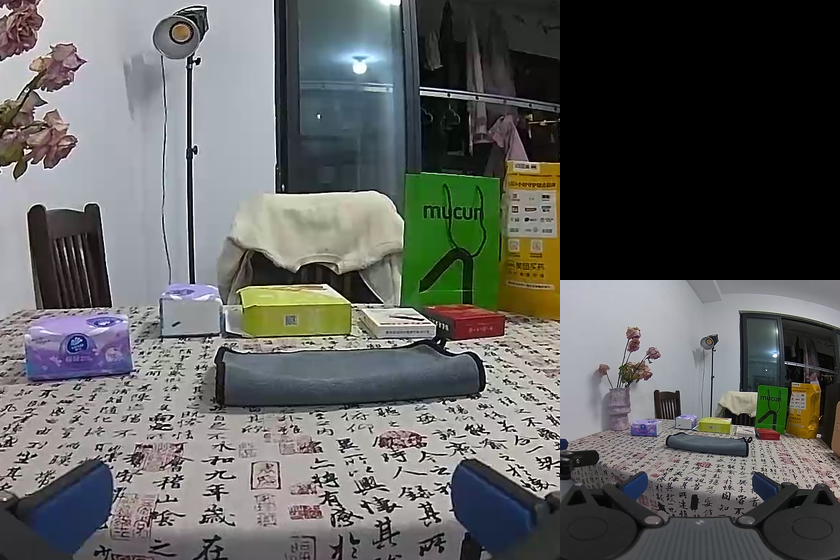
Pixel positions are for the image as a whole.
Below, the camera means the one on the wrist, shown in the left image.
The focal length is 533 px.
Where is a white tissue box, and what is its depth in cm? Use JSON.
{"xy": [189, 310], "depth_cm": 84.3}
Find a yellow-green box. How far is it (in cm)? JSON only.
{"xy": [296, 310], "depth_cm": 84.6}
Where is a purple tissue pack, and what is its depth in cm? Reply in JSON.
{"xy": [79, 347], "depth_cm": 62.8}
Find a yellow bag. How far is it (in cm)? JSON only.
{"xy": [547, 240], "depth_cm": 94.5}
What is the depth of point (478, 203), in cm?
94.8
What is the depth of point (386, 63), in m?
2.346
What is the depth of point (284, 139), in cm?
237.9
